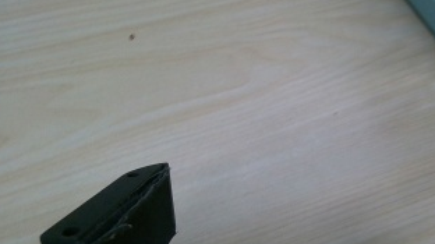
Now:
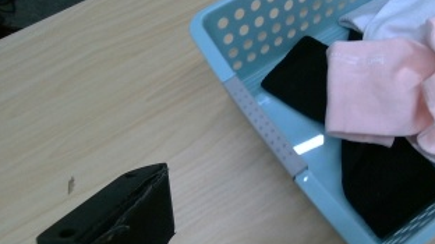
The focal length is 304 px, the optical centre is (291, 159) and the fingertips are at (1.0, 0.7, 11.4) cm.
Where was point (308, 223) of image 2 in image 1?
[399, 31]
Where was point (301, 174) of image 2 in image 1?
out of view
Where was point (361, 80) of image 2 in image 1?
out of view
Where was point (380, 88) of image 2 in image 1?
out of view
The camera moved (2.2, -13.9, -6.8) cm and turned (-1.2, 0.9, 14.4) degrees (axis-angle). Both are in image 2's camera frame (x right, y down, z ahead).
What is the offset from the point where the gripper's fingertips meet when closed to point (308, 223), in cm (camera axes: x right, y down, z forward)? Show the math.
Same point in image 1: (399, 31)
Lens distortion: small
With the camera's turn undone = (399, 31) rotated by (1.2, -0.9, -14.4) degrees = (359, 2)
Parallax in y = 2 - 223 = -221 px
Pixels from centre = 2 - 159 = -157 px
Depth = (focal length * move down - pixels from centre * move ahead) / parallax = (304 * (-13.9) - (-157) * (-6.8)) / (-221) = (-4225.6 - 1067.6) / (-221) = -5293.2 / (-221) = 24.0 cm
Right of the camera = (x - centre x) * depth / focal length = (308 - 291) * 24.0 / 304 = 1.3 cm
Down from the camera = (y - centre y) * depth / focal length = (223 - 159) * 24.0 / 304 = 5.1 cm
From the fingertips = (right, down, depth) - fingertips = (1.3, 5.1, 24.0) - (1.0, 0.7, 11.4) = (0.3, 4.4, 12.6) cm
Is that point where the fingertips would close? no
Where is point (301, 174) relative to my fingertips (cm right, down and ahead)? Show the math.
Same point in image 1: out of view, so can't triangulate
Depth ~ 16.8 cm
Right of the camera = (x - centre x) * depth / focal length = (301 - 291) * 16.8 / 304 = 0.6 cm
Down from the camera = (y - centre y) * depth / focal length = (174 - 159) * 16.8 / 304 = 0.8 cm
From the fingertips = (right, down, depth) - fingertips = (0.6, 0.8, 16.8) - (1.0, 0.7, 11.4) = (-0.4, 0.1, 5.4) cm
Is that point where the fingertips would close? no
